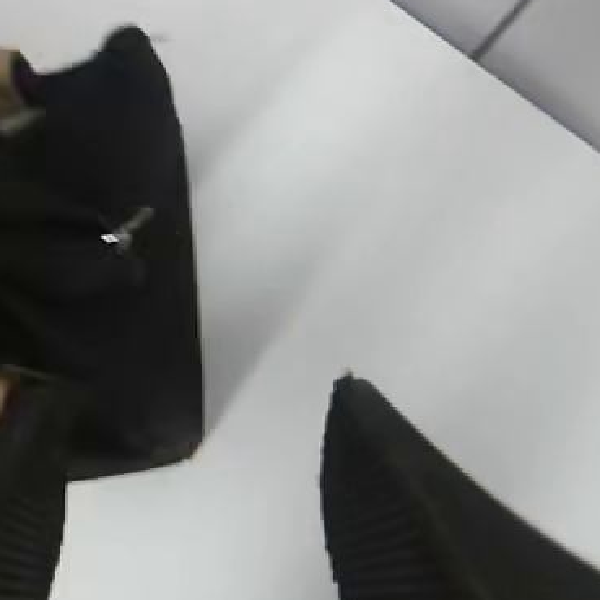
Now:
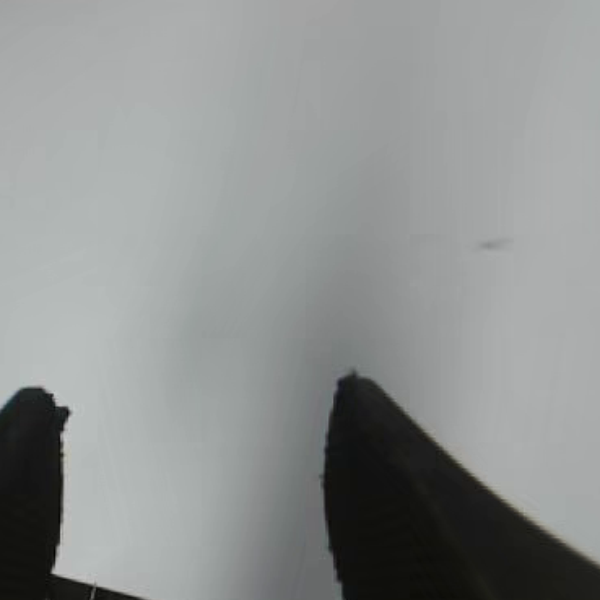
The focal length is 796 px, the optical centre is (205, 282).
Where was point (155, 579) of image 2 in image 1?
out of view
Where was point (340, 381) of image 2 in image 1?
on the gripper
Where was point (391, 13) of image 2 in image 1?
out of view
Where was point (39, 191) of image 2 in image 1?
out of view
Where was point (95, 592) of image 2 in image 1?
out of view
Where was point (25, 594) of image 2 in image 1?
on the gripper
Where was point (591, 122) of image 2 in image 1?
out of view
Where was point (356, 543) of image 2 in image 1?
on the gripper
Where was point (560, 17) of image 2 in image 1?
out of view
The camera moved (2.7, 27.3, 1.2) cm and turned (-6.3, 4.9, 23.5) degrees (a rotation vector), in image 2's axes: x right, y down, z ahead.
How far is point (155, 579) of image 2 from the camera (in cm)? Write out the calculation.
Same point in image 1: out of view, so can't triangulate
Estimated depth ≈ 34.3 cm
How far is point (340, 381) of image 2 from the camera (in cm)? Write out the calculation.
Same point in image 1: it moves with the camera, so can't triangulate
Estimated depth ≈ 34.6 cm
